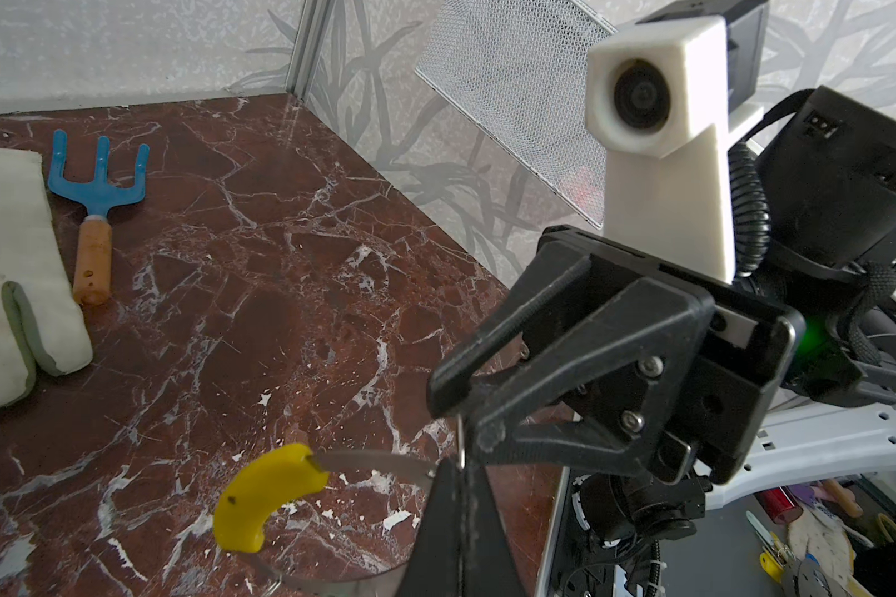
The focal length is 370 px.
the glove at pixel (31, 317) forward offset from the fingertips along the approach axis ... 180 mm
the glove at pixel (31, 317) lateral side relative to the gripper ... left
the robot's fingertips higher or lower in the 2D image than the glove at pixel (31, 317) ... lower
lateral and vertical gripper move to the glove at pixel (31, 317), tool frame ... left 324 mm, down 72 mm
